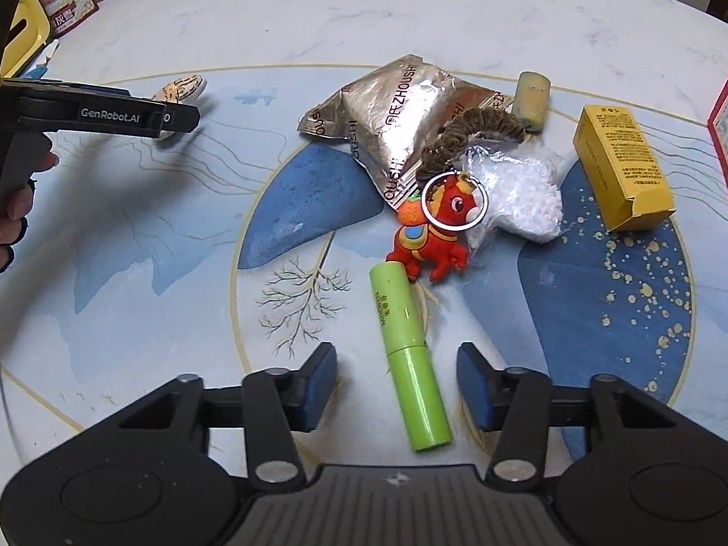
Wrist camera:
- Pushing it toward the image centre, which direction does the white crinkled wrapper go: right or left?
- left
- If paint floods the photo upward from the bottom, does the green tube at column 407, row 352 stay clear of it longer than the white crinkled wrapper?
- no
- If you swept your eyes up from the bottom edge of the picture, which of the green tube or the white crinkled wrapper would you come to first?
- the green tube
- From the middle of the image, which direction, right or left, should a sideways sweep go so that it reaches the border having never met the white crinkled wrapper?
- left
